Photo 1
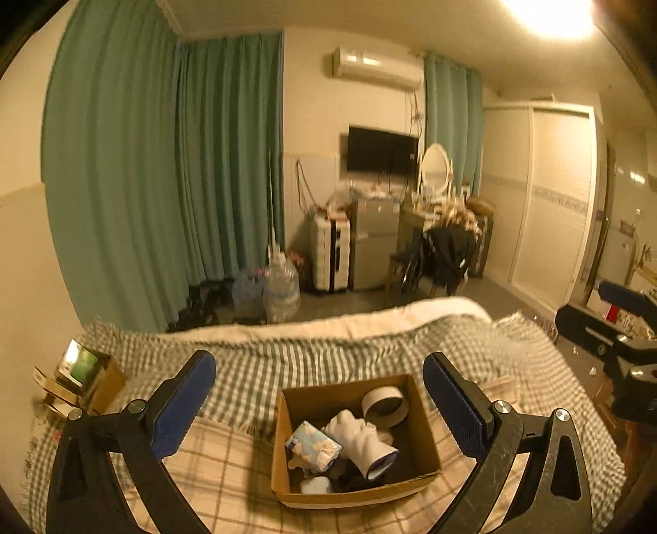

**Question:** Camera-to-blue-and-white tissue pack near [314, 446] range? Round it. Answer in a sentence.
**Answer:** The blue-and-white tissue pack near [314, 446] has a depth from the camera of 31 cm.

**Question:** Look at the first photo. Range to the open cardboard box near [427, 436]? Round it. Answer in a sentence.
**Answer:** The z-distance from the camera to the open cardboard box near [427, 436] is 29 cm.

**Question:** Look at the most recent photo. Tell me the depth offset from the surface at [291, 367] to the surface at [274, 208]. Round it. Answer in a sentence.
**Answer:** The surface at [274, 208] sits deeper in the scene than the surface at [291, 367], by 168 cm.

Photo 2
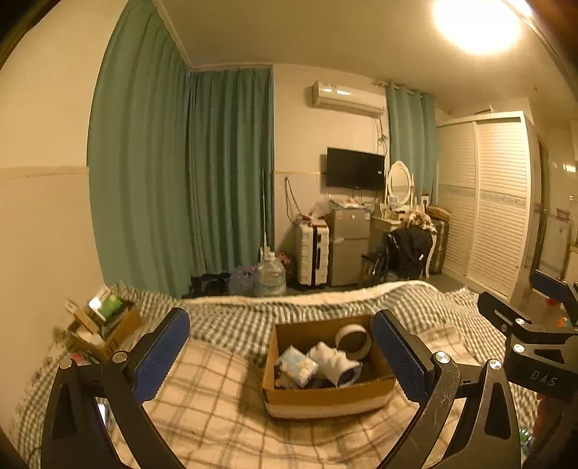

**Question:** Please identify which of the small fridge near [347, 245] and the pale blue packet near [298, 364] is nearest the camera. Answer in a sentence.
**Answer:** Between the small fridge near [347, 245] and the pale blue packet near [298, 364], the one closer to the camera is the pale blue packet.

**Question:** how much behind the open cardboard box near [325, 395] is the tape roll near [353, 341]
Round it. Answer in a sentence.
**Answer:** The front-to-back separation from the open cardboard box near [325, 395] back to the tape roll near [353, 341] is 17 cm.

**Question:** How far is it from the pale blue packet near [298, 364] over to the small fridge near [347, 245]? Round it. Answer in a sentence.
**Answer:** The straight-line distance between the pale blue packet near [298, 364] and the small fridge near [347, 245] is 186 cm.

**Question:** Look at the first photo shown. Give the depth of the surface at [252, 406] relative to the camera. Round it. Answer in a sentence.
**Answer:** The estimated depth of the surface at [252, 406] from the camera is 42 cm.

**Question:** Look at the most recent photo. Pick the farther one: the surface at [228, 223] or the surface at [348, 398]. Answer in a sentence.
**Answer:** Of the surface at [228, 223] and the surface at [348, 398], the one sitting further away is the surface at [228, 223].

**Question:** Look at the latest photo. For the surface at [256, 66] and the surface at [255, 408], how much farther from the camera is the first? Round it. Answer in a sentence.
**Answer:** Measured from the camera, the surface at [256, 66] sits behind the surface at [255, 408] by 161 cm.

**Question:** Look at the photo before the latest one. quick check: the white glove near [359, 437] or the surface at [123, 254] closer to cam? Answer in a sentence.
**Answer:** The nearer to the camera, of the white glove near [359, 437] and the surface at [123, 254], is the white glove near [359, 437].

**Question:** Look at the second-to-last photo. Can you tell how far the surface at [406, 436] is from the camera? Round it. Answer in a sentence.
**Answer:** The surface at [406, 436] sits 36 cm from the camera.

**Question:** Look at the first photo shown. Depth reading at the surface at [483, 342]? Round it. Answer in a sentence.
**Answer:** In camera coordinates, the surface at [483, 342] has a depth of 48 cm.

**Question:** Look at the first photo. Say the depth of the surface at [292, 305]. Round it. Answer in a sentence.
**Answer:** Measured from the camera, the surface at [292, 305] is 184 cm away.

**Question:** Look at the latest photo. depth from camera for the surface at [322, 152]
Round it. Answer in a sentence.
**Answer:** The distance between the camera and the surface at [322, 152] comes out to 225 cm.

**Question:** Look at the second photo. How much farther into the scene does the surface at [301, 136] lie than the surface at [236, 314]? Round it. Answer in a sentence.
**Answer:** The front-to-back separation from the surface at [236, 314] back to the surface at [301, 136] is 162 cm.

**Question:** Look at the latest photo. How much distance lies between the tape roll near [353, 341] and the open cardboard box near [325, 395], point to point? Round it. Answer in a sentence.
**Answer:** Measured in 3D, the distance from the tape roll near [353, 341] to the open cardboard box near [325, 395] is 19 cm.

